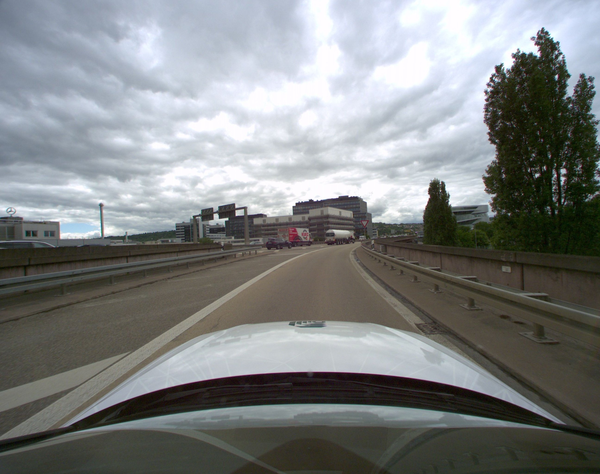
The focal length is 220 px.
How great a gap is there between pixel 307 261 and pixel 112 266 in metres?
9.56

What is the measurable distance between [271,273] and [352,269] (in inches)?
149

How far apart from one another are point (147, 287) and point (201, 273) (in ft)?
9.48

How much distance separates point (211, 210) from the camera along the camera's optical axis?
4369cm

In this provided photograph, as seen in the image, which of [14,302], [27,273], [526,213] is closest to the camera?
[14,302]

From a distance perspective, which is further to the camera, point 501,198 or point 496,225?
point 496,225

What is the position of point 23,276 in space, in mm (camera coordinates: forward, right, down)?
(5885, -7353, 1056)

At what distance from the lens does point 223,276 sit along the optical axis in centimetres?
928

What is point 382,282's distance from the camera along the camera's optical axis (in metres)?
7.55

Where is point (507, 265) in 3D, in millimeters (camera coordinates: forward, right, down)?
(4738, 4299, 627)

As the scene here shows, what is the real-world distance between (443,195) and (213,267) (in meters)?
53.7

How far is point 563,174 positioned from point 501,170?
473cm

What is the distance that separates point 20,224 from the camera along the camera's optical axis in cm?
5501

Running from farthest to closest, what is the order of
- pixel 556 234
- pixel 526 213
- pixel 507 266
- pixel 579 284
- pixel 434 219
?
pixel 434 219 → pixel 556 234 → pixel 526 213 → pixel 507 266 → pixel 579 284

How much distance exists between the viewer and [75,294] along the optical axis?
6123mm

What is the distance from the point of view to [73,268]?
705cm

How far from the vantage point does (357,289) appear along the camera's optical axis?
22.0 feet

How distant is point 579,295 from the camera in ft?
11.4

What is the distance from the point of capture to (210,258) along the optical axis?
1501 cm

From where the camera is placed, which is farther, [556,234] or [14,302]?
[556,234]

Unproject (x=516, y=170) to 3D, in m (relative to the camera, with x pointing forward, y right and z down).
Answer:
(15.38, 14.55, -4.40)

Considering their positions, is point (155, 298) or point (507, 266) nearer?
point (507, 266)

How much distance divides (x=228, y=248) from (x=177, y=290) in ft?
34.8
